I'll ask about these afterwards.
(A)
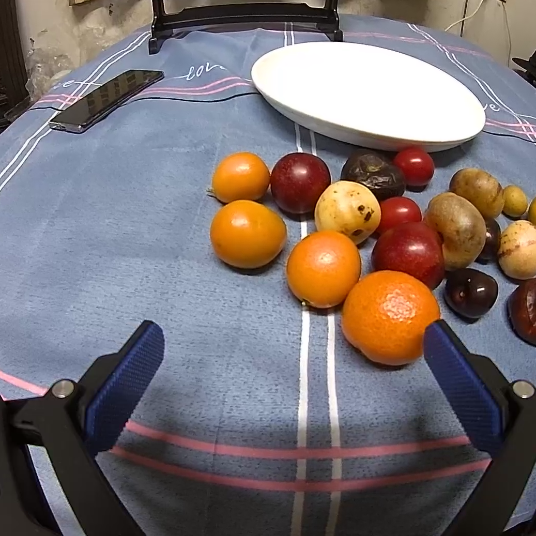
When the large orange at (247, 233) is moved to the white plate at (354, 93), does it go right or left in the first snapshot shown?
Right

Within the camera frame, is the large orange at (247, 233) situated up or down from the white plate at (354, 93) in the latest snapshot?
Down

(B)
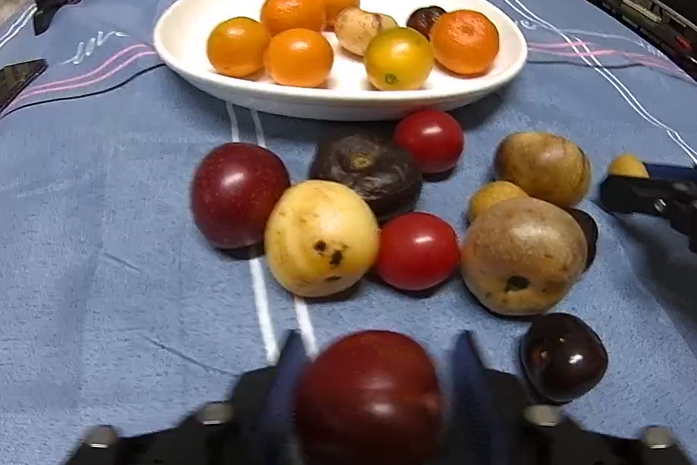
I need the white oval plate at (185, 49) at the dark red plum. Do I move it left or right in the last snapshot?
Right

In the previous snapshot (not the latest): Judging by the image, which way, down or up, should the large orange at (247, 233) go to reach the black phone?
Up

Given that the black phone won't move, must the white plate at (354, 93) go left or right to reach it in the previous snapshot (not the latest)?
Left

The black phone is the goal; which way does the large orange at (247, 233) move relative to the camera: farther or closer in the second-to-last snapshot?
Farther

